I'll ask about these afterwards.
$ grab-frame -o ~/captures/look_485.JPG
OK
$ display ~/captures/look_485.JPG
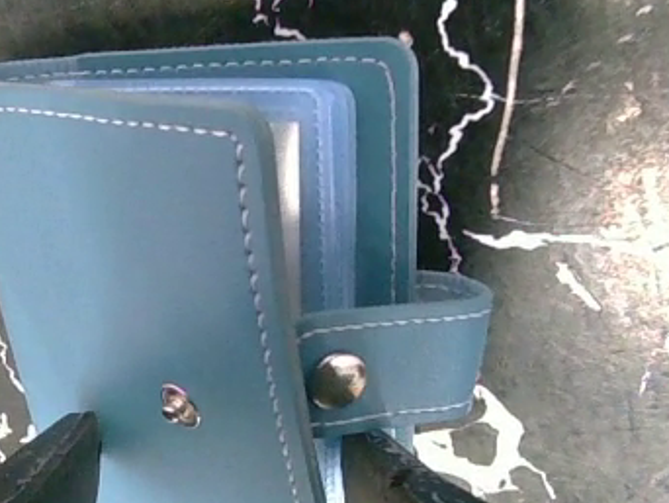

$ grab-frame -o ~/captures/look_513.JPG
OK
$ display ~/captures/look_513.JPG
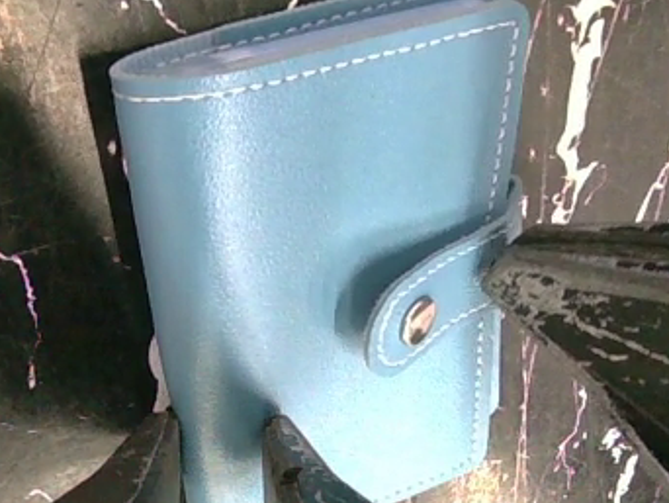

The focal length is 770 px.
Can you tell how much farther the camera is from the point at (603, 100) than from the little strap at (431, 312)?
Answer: 3.7 centimetres
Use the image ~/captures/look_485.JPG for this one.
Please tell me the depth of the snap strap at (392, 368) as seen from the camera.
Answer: 12.1 centimetres
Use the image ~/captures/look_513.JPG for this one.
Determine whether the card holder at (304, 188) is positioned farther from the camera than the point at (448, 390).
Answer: no
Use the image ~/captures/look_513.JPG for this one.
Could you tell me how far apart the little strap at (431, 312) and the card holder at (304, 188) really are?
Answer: 3.9 centimetres
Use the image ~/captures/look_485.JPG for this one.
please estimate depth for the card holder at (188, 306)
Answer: 10.9 centimetres
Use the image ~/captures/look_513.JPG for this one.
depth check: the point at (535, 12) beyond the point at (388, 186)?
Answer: yes
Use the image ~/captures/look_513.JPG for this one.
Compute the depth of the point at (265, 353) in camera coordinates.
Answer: 13.5 centimetres
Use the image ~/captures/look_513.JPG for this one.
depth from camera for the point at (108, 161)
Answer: 12.5 centimetres
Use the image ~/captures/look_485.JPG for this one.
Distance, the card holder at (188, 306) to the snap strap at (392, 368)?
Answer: 3.4 centimetres
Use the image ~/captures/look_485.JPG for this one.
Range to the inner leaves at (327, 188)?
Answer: 12.3 centimetres
